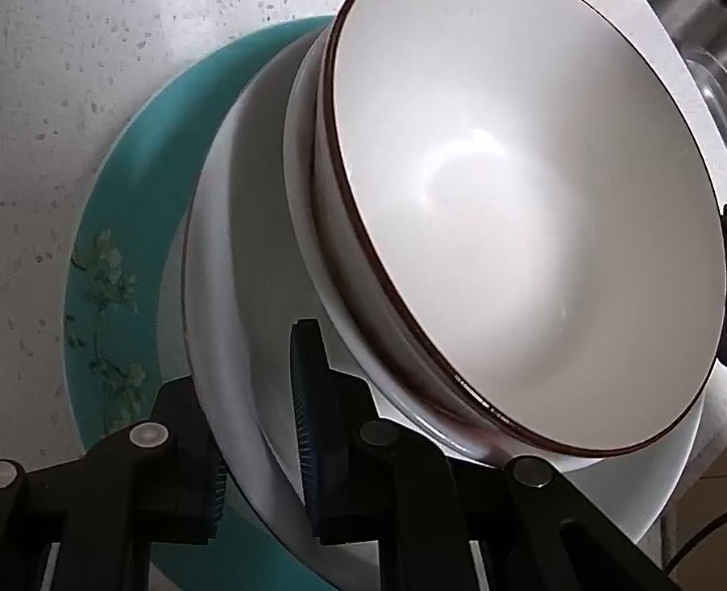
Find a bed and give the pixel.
no bed in this image
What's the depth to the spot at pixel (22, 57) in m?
0.146
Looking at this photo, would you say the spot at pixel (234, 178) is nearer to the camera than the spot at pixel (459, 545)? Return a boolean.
false
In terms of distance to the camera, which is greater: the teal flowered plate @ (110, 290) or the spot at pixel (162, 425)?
teal flowered plate @ (110, 290)
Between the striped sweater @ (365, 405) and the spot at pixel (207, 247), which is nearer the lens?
not visible
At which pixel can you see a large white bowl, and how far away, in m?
(230, 339), 0.090 m
